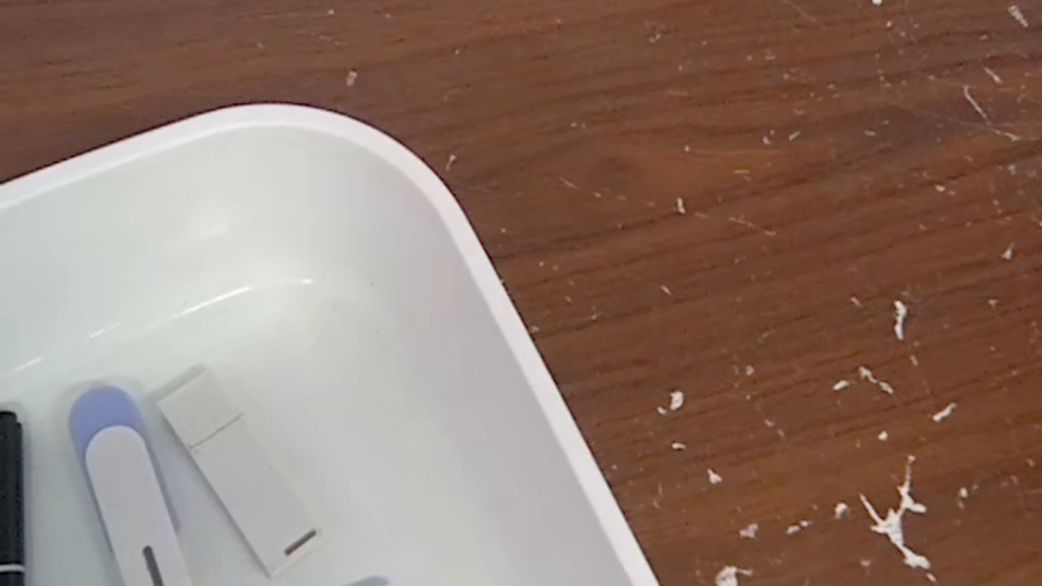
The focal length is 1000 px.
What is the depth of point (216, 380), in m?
0.287
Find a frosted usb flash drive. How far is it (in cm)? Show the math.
Location: (196, 407)
Edge pixels: (183, 383), (297, 557)
Span in the image = sqrt((297 - 183)^2 + (557 - 383)^2) = 208 px
True span ≈ 5.6 cm
Distance from the camera = focal length * true span / span in the image = 1000 * 5.6 / 208 = 26.9 cm
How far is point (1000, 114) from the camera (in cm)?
37.4
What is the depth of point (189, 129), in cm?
24.8
